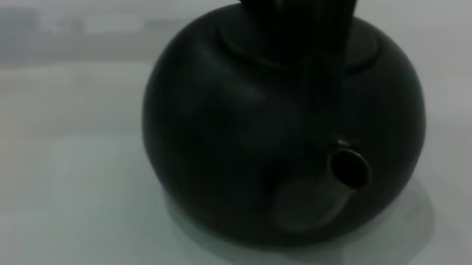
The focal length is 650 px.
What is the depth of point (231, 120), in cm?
25.7
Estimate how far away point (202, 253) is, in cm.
29.8
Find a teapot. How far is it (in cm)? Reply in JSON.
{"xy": [283, 123], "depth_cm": 24.7}
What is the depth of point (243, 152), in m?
0.255
